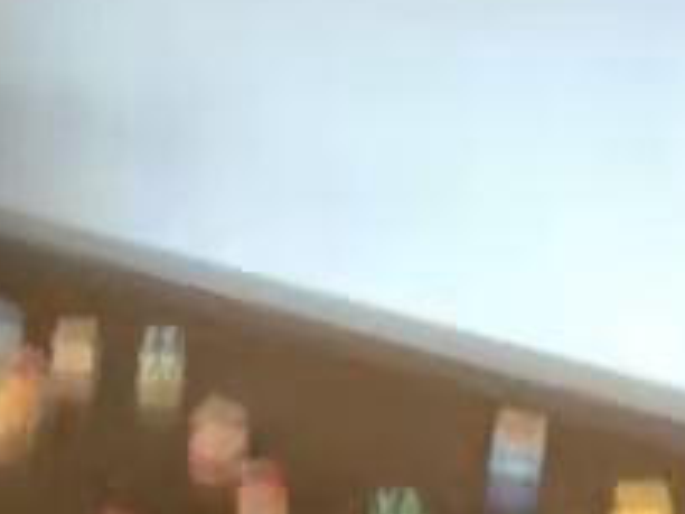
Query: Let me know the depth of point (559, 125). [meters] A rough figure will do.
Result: About 0.72 meters.
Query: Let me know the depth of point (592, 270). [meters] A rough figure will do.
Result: About 0.76 meters.
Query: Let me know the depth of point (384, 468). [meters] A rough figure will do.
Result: About 0.76 meters.
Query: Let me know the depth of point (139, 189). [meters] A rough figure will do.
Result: About 0.92 meters.
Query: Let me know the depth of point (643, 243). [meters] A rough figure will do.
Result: About 0.73 meters.
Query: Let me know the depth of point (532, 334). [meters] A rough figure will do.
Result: About 0.81 meters.
